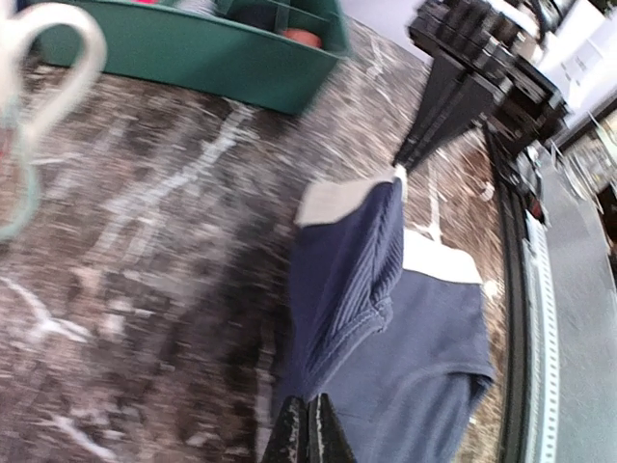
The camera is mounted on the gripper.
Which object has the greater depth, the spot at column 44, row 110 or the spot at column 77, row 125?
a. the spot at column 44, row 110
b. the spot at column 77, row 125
b. the spot at column 77, row 125
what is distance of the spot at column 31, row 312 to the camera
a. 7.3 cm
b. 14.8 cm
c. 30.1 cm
b. 14.8 cm
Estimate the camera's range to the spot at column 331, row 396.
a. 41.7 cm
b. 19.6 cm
b. 19.6 cm
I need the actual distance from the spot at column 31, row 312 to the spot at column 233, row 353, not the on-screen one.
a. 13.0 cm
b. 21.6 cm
a. 13.0 cm
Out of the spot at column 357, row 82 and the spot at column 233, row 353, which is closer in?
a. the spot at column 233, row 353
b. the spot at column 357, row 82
a. the spot at column 233, row 353
